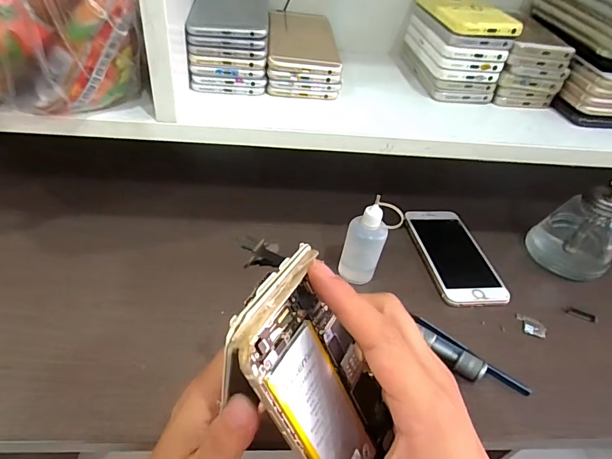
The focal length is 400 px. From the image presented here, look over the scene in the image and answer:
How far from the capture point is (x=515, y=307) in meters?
0.389

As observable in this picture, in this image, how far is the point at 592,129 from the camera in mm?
375

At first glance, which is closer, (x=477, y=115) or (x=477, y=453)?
(x=477, y=453)

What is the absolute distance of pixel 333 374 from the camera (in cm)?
18.3

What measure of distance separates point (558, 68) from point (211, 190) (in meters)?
0.383

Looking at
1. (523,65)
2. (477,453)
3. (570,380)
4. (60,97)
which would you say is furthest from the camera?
(523,65)

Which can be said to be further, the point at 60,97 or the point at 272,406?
the point at 60,97

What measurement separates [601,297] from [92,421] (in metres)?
0.476

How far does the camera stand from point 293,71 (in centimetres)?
34.9

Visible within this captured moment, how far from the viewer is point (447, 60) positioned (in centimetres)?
36.8

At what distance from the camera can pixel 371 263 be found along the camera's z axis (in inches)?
15.00

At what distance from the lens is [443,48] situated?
0.367m

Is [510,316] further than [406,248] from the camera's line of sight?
No

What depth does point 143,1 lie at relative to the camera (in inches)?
10.00

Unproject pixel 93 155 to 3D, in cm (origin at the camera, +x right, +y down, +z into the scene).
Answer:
(-29.5, -10.1, 53.4)

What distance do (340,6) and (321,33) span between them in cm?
9.9

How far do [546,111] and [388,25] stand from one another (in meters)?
0.220

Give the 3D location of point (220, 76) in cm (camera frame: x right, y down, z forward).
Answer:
(-7.5, -13.1, 34.4)

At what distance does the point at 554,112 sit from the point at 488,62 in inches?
3.35

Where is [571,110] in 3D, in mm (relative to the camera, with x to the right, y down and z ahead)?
(241, -108, 387)

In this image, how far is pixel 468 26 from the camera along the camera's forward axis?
0.350 m

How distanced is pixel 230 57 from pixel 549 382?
37.5 centimetres

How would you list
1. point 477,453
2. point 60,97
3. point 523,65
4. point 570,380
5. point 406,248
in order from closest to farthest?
point 477,453 < point 60,97 < point 570,380 < point 523,65 < point 406,248
